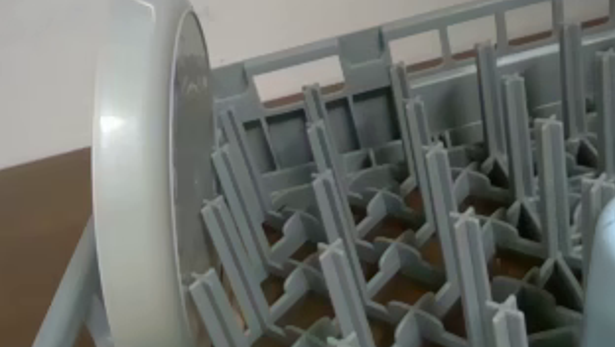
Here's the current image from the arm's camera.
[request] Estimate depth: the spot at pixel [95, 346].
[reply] 28.5 cm
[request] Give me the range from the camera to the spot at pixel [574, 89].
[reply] 41.2 cm
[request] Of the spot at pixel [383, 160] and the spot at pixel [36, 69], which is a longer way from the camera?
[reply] The spot at pixel [36, 69]
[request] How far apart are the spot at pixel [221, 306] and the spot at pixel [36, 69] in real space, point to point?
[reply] 44.2 cm
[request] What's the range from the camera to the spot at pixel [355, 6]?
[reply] 59.6 cm
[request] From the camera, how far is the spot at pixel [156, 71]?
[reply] 22.6 cm
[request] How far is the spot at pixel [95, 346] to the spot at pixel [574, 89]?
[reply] 32.4 cm
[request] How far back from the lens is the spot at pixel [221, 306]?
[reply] 26.5 cm
